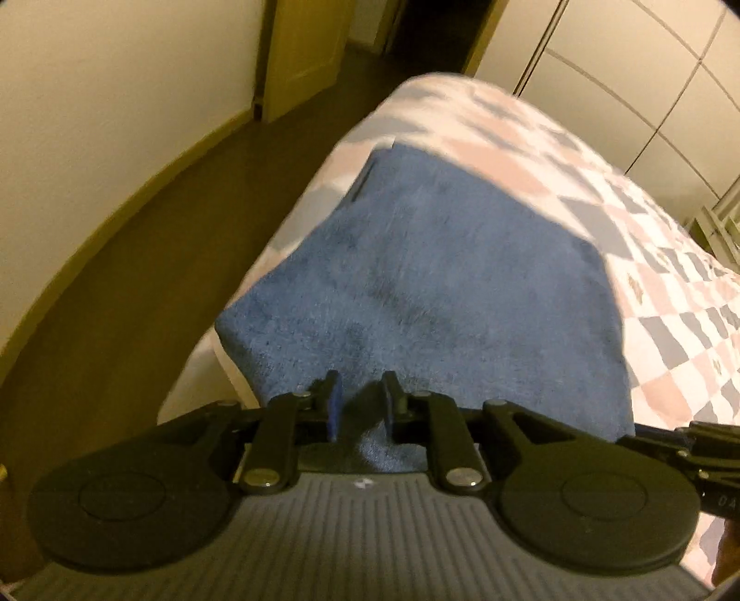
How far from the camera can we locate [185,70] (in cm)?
88.8

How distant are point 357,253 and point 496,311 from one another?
0.308 feet

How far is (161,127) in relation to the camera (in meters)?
0.96

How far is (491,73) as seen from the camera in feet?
5.20

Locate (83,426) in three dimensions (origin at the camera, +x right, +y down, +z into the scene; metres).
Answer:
(-0.759, 0.354, 0.638)

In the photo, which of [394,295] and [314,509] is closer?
[314,509]

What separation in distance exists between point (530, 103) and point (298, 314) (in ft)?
6.87

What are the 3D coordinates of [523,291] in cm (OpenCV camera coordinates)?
(11.0, -0.2, 22.3)

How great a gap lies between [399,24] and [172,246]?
293.3 centimetres

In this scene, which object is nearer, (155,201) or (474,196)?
(474,196)

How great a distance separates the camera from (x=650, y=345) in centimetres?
47.9

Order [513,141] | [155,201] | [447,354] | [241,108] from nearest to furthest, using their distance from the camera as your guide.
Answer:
[447,354], [513,141], [155,201], [241,108]

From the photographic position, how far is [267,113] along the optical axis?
1.49 metres

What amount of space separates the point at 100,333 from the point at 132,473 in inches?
41.34

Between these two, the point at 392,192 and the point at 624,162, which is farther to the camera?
the point at 624,162

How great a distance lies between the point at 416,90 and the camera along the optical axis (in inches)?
30.93

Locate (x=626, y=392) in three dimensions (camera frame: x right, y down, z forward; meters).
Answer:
(0.183, 0.069, 0.183)

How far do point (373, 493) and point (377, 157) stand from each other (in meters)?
0.24

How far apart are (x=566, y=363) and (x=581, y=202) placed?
1.790 ft

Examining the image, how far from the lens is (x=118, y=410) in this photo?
0.70 meters

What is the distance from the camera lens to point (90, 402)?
26.84 inches

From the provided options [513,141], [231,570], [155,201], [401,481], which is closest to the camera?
[231,570]

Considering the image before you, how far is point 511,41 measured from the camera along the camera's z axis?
139.2 centimetres
